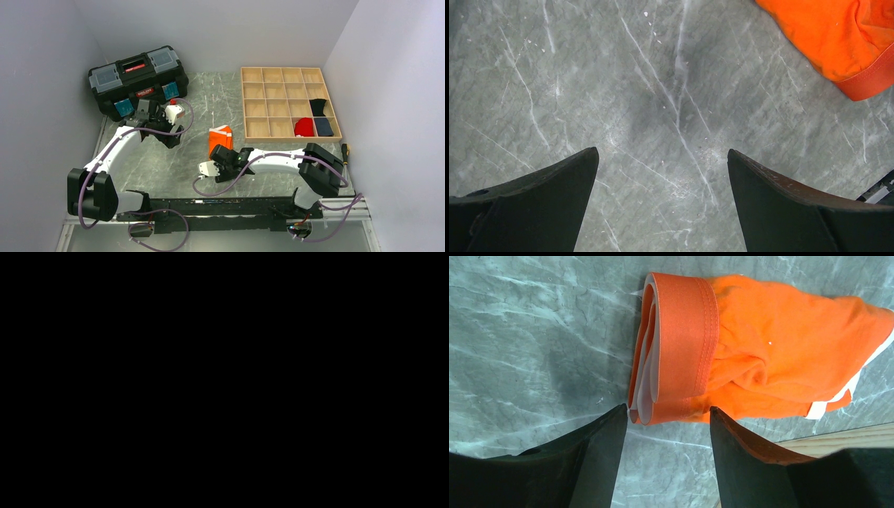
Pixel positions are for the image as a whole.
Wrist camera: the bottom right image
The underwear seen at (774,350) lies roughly 7.8 centimeters from the fingertips.
